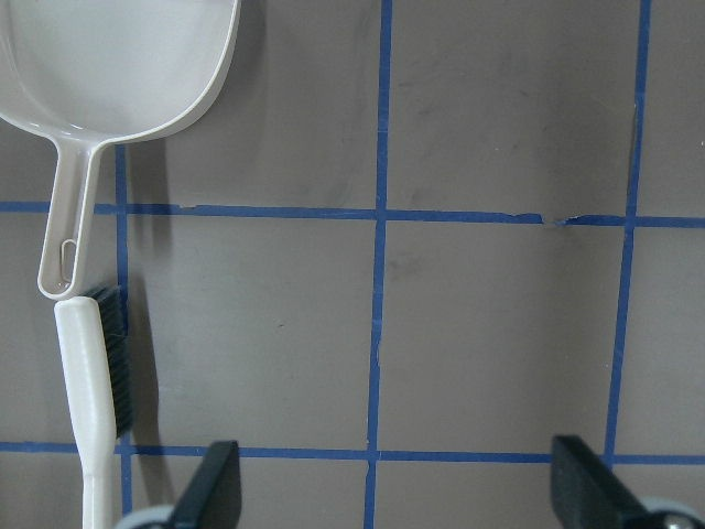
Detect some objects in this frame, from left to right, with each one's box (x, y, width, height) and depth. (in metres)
white dustpan: [0, 0, 240, 300], 0.463 m
white brush: [54, 288, 78, 241], 0.436 m

